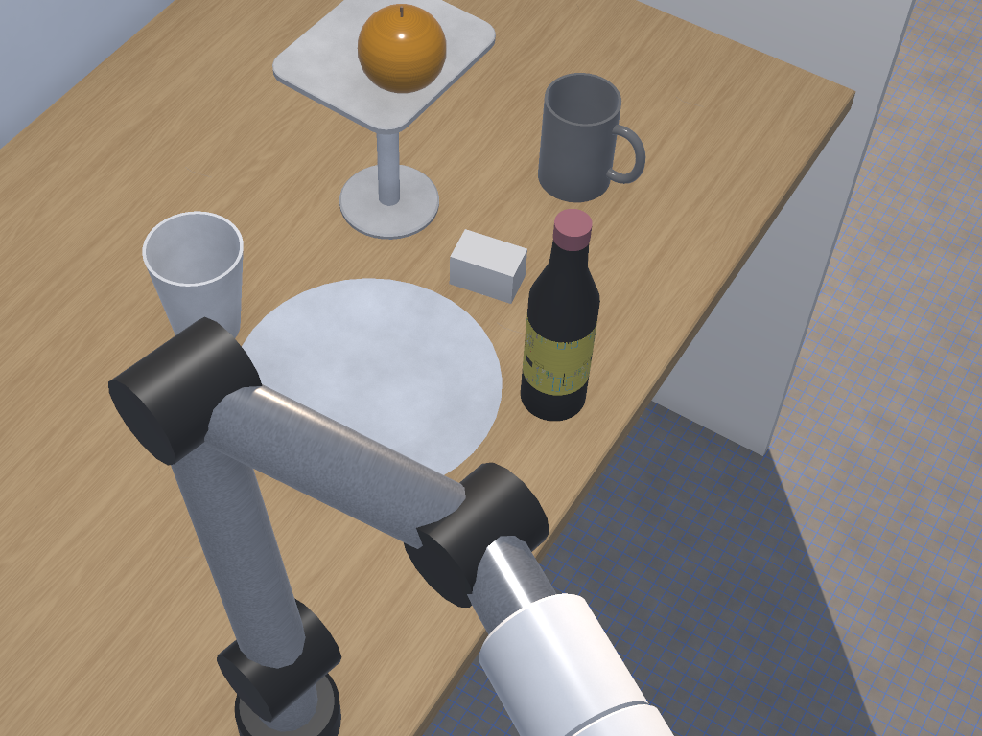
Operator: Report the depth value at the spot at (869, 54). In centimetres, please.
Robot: 170cm
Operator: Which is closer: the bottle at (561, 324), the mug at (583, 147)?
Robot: the bottle
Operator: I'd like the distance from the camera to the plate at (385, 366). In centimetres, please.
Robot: 138cm
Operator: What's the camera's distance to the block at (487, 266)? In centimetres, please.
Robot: 141cm
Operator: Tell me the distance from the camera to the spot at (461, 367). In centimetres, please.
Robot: 137cm
